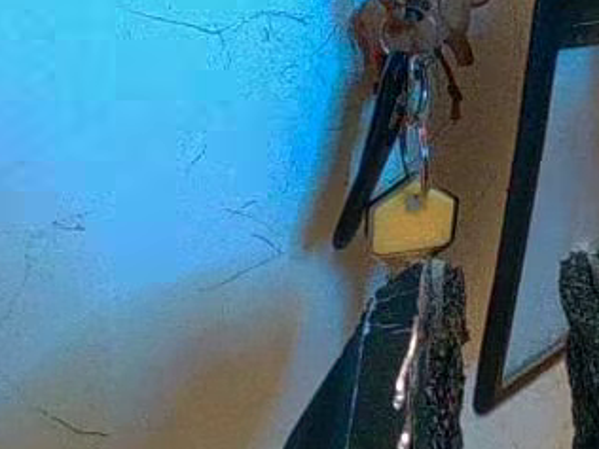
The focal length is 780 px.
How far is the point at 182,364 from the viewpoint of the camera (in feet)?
0.537

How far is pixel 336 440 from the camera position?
0.076 m

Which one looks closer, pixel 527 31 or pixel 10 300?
pixel 10 300

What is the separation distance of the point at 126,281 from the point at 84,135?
0.030m

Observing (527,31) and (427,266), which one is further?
(527,31)

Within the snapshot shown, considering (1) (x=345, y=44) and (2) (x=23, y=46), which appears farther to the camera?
(1) (x=345, y=44)

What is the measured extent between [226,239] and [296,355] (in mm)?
38

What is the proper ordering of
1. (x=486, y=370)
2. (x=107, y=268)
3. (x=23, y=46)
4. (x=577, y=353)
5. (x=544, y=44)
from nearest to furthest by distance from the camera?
(x=577, y=353) < (x=23, y=46) < (x=107, y=268) < (x=544, y=44) < (x=486, y=370)

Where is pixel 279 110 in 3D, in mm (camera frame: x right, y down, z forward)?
(-4, -23, 154)

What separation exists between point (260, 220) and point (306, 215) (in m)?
0.011

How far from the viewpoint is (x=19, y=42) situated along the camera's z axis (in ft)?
0.402

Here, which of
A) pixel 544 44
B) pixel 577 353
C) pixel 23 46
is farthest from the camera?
pixel 544 44

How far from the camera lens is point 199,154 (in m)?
0.147

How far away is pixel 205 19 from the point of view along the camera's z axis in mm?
137

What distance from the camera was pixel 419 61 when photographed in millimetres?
151

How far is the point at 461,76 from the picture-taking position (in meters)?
0.175

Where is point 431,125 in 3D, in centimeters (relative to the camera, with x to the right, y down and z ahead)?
(3.0, -2.3, 17.5)

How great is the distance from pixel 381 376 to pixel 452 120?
10.9cm

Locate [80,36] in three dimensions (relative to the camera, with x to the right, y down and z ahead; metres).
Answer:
(-0.034, -0.030, 0.127)

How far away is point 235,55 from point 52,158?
37 millimetres

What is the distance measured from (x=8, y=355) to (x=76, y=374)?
13 millimetres

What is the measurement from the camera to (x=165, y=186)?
0.480ft

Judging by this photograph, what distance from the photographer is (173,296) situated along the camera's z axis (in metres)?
0.156
